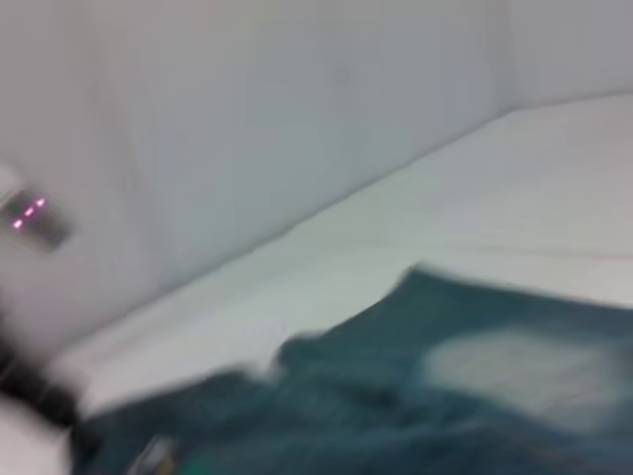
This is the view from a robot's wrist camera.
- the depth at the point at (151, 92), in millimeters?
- 880 mm.
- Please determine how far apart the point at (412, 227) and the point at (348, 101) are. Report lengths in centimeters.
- About 35.4 cm.
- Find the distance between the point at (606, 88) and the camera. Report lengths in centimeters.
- Around 106.7 cm.
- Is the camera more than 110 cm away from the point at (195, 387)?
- No
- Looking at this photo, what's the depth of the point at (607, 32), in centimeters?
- About 102.6 cm.
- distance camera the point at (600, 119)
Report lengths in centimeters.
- Somewhere near 95.0 cm.
